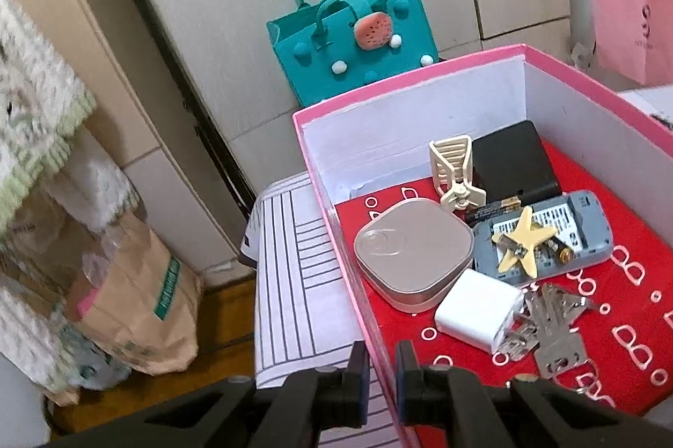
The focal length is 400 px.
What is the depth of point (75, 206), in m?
0.78
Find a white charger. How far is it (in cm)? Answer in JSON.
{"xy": [480, 306], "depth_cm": 23.3}
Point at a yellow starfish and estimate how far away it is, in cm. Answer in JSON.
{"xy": [524, 237], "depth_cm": 25.0}
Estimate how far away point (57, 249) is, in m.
0.90
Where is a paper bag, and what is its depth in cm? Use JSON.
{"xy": [143, 314], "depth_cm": 80.2}
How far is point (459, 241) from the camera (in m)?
0.26
